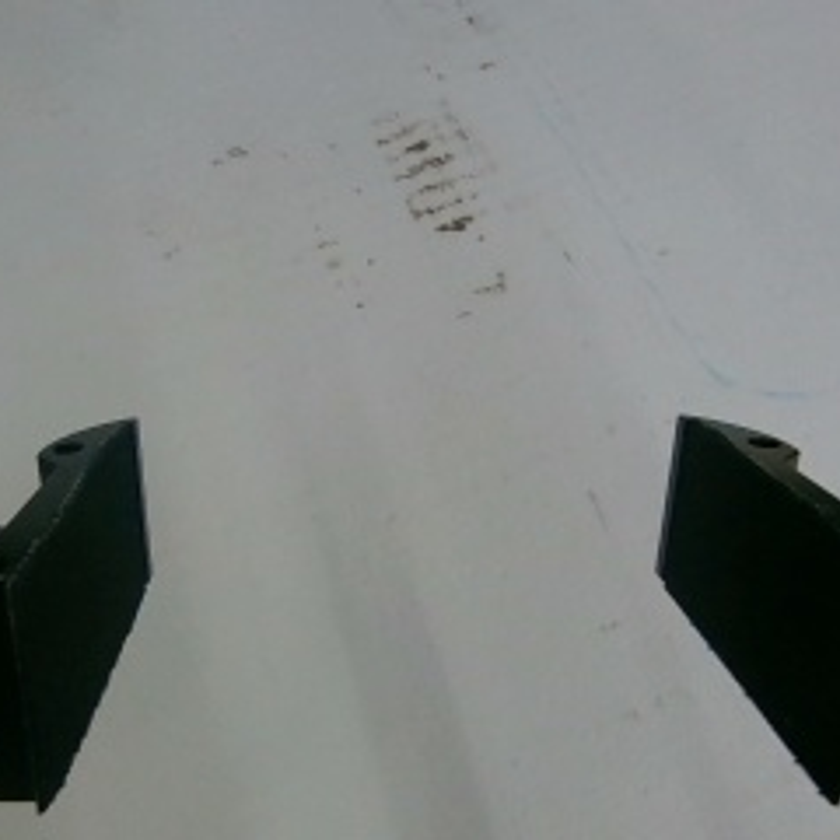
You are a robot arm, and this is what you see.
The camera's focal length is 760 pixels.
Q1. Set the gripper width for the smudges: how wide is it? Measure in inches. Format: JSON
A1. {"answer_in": 1.4}

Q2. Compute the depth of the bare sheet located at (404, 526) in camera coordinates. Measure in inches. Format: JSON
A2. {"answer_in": 10.4}

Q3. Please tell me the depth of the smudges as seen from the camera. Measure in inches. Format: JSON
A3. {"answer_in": 12.9}

